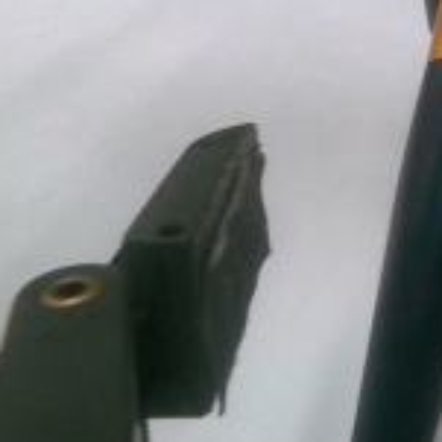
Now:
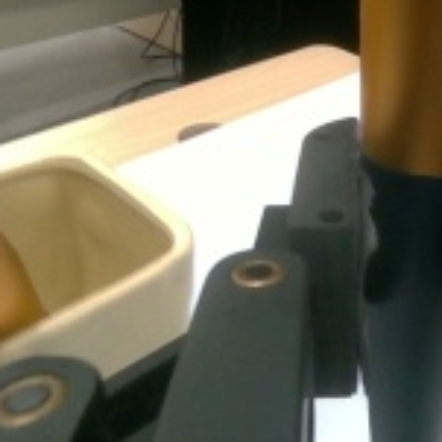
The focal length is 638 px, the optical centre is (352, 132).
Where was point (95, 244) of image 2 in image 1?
out of view
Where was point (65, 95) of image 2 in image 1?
out of view
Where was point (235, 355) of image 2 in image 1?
on the gripper
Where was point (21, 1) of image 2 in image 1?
out of view
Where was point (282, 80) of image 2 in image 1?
out of view
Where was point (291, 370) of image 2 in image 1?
on the gripper
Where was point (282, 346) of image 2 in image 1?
on the gripper
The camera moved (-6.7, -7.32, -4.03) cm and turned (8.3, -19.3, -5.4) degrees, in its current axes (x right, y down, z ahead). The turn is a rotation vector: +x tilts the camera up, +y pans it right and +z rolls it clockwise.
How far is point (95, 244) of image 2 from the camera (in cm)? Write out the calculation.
Same point in image 1: out of view, so can't triangulate
Depth by eye ~ 24.2 cm
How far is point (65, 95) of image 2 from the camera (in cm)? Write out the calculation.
Same point in image 1: out of view, so can't triangulate
Depth by eye ~ 178.7 cm
